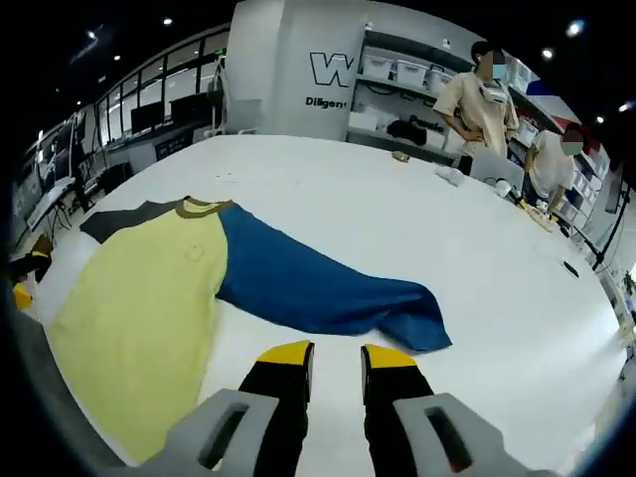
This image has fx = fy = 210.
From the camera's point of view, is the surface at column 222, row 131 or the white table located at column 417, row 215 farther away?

the surface at column 222, row 131

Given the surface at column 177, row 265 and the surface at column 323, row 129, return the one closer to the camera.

the surface at column 177, row 265

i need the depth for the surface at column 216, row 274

230 mm

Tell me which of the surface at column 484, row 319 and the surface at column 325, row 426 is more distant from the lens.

the surface at column 484, row 319

